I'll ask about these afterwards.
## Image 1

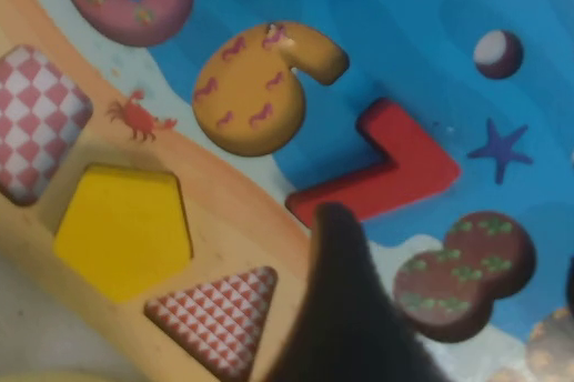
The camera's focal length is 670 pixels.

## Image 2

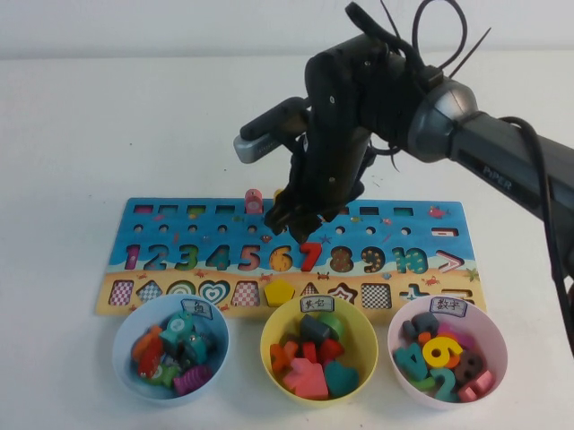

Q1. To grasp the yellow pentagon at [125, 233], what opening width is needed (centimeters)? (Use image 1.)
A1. 3 cm

